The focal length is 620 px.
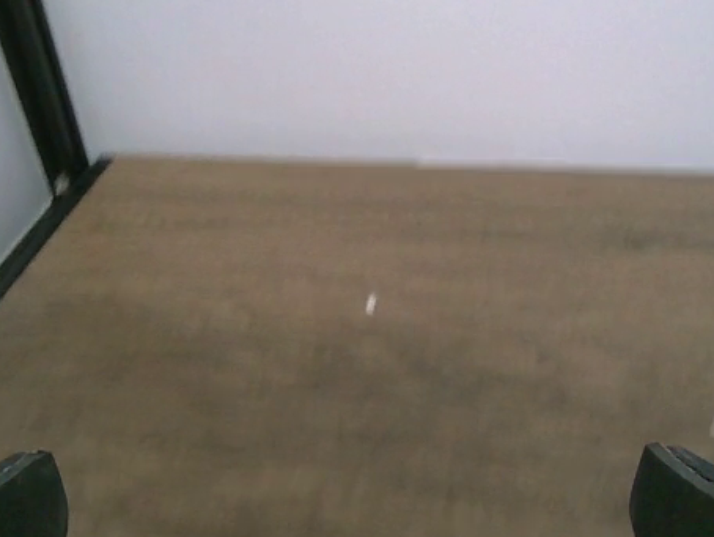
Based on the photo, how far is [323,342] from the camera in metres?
0.326

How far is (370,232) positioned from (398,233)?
19 millimetres

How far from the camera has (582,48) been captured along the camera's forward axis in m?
0.437

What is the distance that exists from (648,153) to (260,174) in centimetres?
30.2

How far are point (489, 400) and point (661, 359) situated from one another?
3.77 inches

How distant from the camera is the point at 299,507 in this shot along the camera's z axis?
251mm

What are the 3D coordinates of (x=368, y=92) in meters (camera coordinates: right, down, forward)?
(0.009, -0.134, 0.467)

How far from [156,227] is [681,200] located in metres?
0.365

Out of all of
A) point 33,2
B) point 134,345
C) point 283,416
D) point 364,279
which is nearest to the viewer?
point 283,416

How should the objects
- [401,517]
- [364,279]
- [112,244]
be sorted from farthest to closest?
[112,244] > [364,279] > [401,517]

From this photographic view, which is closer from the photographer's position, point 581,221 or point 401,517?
point 401,517

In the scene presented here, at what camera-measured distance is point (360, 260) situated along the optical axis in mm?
381

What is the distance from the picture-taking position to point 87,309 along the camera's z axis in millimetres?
346

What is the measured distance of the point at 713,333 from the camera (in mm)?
332

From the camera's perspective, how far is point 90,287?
361 millimetres

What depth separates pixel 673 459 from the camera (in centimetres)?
8.7

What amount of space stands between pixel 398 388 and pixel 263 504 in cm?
8.6

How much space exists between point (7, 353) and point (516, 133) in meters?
0.379

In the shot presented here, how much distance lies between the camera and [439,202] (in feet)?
1.425

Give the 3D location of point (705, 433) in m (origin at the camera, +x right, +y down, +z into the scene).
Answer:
(0.157, 0.075, 0.280)

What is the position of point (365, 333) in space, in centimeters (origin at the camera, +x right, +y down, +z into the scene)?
(0.5, 3.5, 33.2)

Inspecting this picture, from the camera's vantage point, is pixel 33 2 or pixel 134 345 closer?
pixel 134 345

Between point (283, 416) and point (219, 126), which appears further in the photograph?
point (219, 126)
